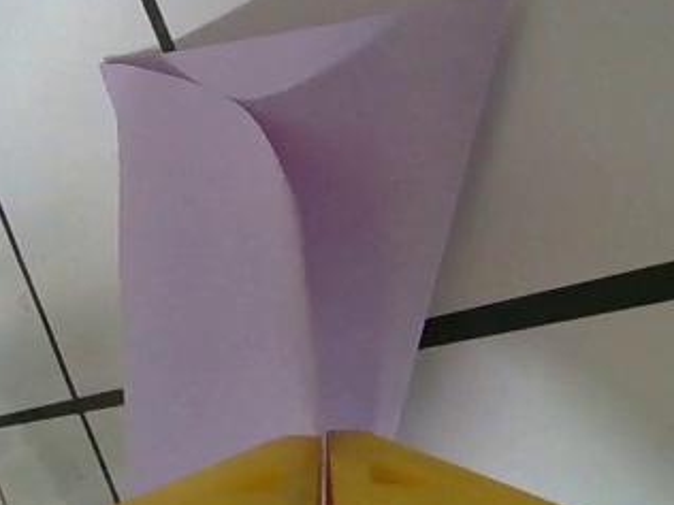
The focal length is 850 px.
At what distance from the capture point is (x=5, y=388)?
0.842 ft

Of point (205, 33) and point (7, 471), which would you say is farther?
point (7, 471)

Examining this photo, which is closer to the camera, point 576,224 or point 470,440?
point 576,224

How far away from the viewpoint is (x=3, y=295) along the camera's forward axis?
23.3 centimetres

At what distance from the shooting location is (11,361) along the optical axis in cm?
24.6

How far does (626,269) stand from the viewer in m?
0.092

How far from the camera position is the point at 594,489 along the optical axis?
106 mm

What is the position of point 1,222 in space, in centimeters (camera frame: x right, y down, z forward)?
(-8.8, -0.8, 21.8)

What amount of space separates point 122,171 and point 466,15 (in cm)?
8.9

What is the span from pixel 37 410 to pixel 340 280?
147 mm

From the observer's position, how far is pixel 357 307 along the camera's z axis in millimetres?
130

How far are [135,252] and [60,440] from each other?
92 millimetres

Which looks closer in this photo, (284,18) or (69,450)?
(284,18)

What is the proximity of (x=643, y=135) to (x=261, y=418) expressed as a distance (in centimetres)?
9.5

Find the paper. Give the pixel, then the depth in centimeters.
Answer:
(284,246), 13.5 centimeters

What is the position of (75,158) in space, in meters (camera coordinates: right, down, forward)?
(-0.055, -0.020, 0.176)

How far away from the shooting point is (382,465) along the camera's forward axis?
0.084 meters

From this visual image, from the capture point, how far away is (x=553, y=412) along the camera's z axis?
0.107 metres
